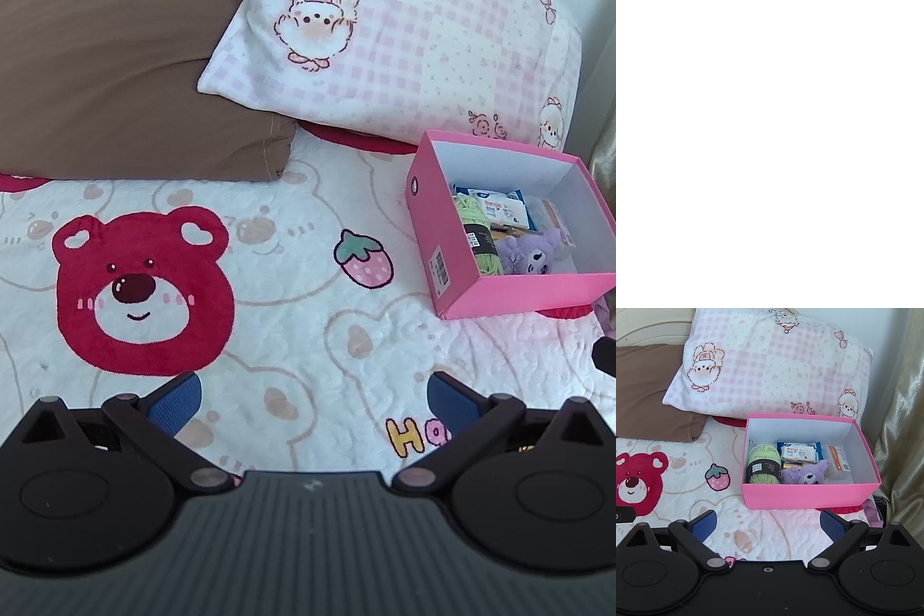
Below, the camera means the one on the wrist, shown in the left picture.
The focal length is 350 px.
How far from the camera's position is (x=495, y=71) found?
406 millimetres

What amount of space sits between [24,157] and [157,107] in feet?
0.82

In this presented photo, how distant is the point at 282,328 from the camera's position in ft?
1.22

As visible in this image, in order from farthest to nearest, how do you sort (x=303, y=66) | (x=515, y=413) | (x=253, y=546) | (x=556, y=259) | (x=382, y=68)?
1. (x=556, y=259)
2. (x=382, y=68)
3. (x=303, y=66)
4. (x=515, y=413)
5. (x=253, y=546)

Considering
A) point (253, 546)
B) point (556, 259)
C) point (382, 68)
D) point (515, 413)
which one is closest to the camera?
point (253, 546)

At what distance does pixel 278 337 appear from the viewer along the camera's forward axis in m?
0.37

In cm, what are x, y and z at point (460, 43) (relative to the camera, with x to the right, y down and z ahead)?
(22.5, -38.6, 37.6)

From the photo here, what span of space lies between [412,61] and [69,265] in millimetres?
529

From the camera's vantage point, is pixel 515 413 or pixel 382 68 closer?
pixel 515 413

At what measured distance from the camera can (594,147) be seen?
21.21 inches

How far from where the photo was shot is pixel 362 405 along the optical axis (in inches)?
13.55

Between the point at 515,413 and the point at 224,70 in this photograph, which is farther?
the point at 224,70

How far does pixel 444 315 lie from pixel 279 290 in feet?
0.61

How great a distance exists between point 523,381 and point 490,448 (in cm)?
36.6

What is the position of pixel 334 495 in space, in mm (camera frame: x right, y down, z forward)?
(5, 34, 58)

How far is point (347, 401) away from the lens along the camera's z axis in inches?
13.60

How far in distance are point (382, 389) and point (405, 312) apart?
93mm

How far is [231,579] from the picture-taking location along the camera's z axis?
3.9 centimetres

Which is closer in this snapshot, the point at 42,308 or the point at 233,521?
the point at 233,521

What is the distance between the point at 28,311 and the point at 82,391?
5.51 inches

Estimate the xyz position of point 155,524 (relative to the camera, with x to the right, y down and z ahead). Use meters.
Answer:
(-0.026, 0.037, 0.047)

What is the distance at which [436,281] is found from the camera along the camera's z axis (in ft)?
1.26

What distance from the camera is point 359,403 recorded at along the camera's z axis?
345 mm
